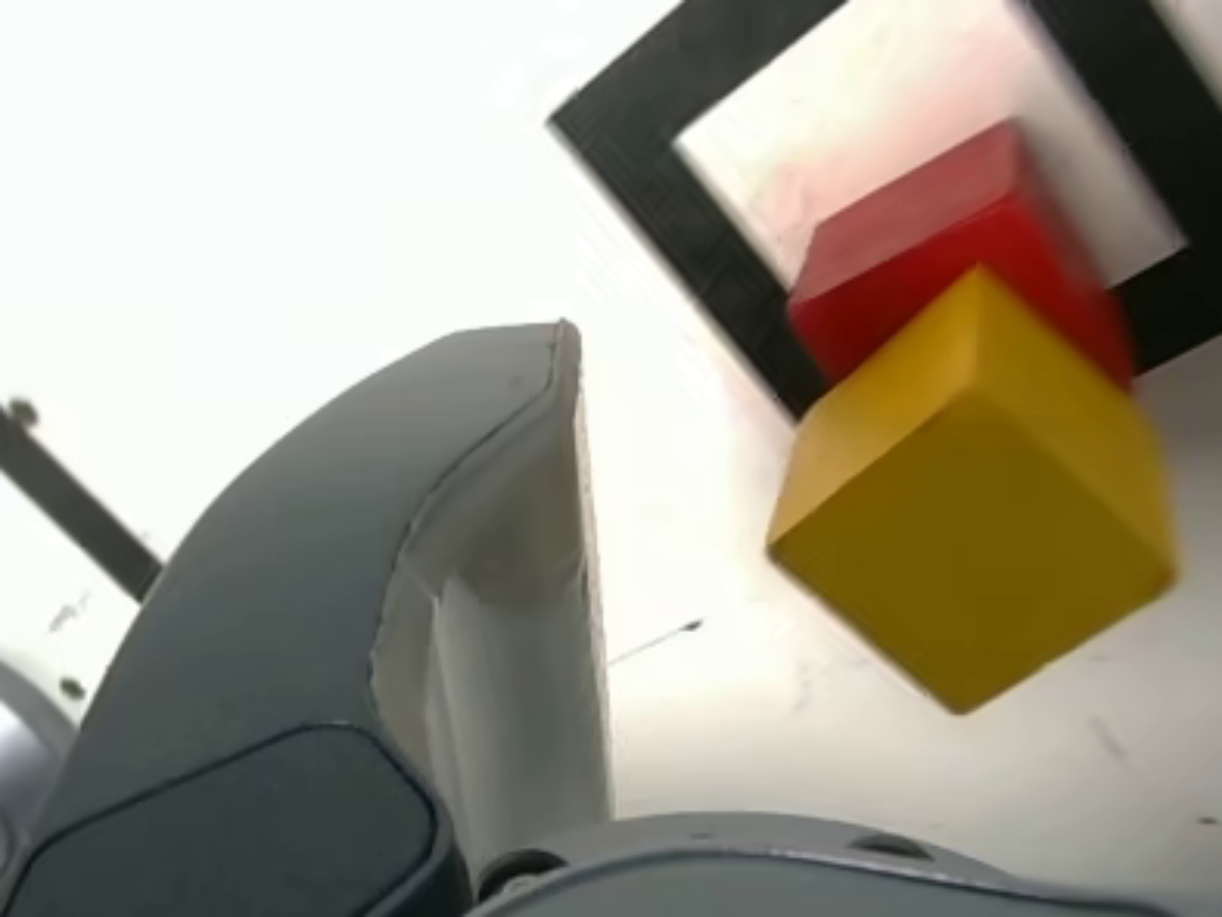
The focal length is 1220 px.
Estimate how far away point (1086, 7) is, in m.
0.198
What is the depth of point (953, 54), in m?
0.208
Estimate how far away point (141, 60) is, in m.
0.254
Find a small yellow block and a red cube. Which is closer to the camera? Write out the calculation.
Small yellow block: at (974, 511), depth ≈ 15.7 cm
Red cube: at (974, 206), depth ≈ 18.4 cm
Comparison: 15.7 < 18.4
Closer: small yellow block
